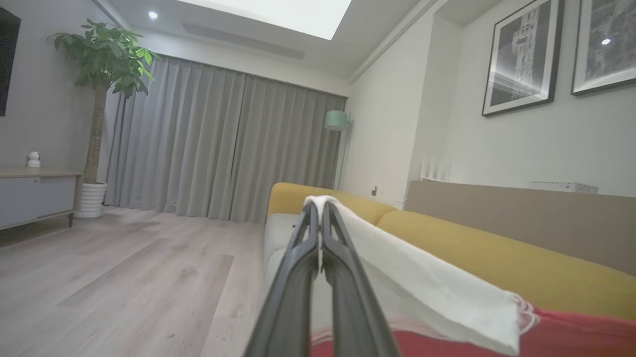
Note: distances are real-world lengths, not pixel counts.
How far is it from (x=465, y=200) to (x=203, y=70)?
3.472 m

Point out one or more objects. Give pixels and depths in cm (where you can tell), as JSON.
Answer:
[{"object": "garment", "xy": [428, 292]}, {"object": "sofa", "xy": [497, 258], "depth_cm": 76.4}]

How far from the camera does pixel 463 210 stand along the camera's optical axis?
127.8 centimetres

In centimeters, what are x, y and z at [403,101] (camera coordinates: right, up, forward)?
(72.4, 74.3, 203.5)

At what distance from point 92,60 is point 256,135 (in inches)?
71.95

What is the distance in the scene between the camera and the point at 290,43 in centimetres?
295.7

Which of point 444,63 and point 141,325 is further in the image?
point 444,63

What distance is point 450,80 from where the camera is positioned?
1828 millimetres

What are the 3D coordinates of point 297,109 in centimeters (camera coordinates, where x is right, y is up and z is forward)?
(-29.7, 117.1, 352.3)

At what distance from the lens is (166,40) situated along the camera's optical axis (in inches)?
120.89

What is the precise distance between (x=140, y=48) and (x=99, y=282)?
7.907ft

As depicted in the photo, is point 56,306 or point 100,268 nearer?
point 56,306

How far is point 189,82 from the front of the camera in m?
3.204

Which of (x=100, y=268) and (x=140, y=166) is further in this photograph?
(x=140, y=166)

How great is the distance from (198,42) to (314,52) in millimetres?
1549

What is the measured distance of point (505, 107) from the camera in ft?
4.522

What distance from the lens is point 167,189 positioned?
321.4cm

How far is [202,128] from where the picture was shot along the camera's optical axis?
3260mm
